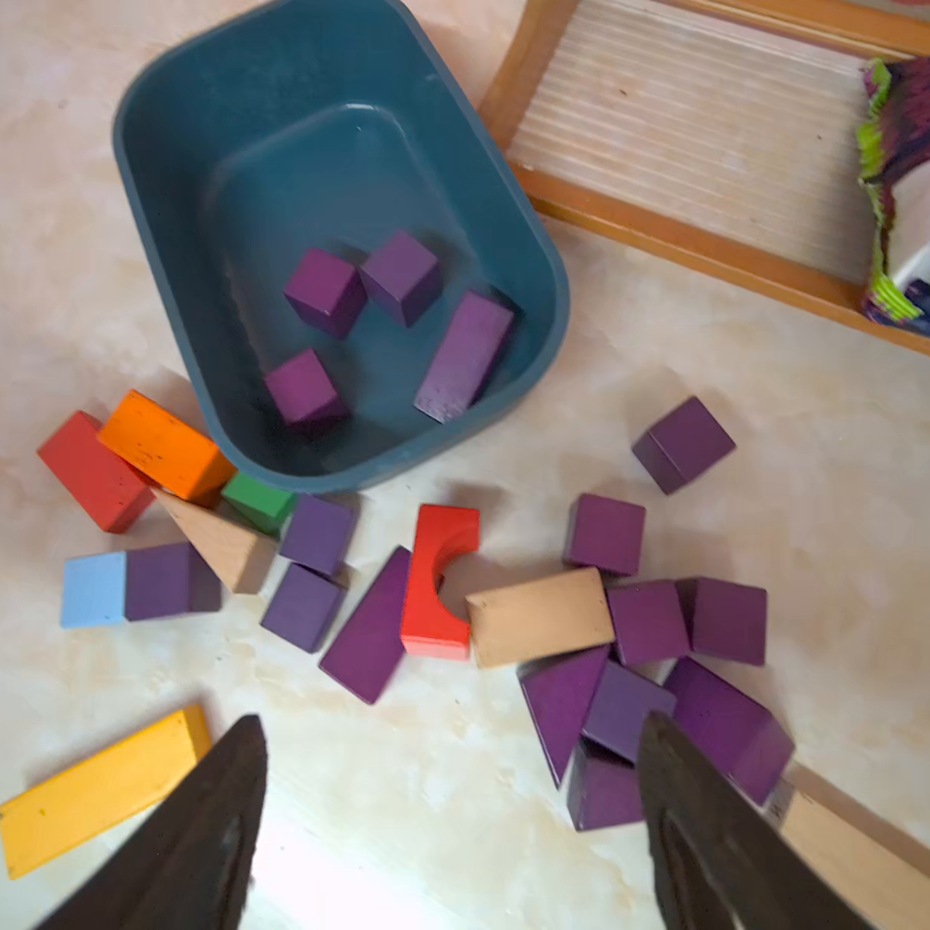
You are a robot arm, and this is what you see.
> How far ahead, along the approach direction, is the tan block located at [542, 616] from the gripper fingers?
109 mm.
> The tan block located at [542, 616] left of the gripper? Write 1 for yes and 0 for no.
0
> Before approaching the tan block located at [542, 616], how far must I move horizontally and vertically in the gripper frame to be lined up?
40 mm to the right, 72 mm down.
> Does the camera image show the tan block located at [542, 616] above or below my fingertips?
Above.
